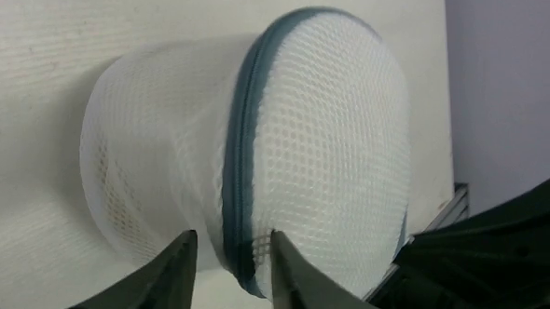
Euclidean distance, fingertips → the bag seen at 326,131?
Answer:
About 58 mm.
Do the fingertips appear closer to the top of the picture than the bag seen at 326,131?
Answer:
No.
